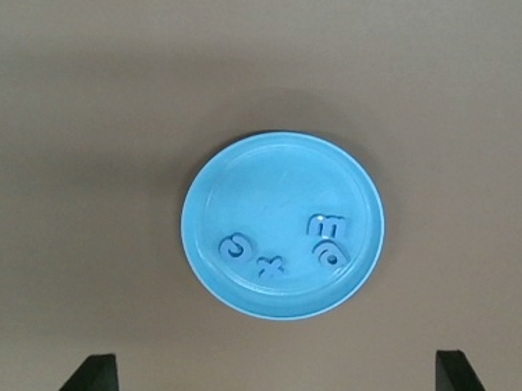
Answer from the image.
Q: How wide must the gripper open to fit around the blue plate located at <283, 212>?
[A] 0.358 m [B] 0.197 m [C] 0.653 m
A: B
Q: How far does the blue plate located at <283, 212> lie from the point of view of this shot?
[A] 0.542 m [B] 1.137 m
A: A
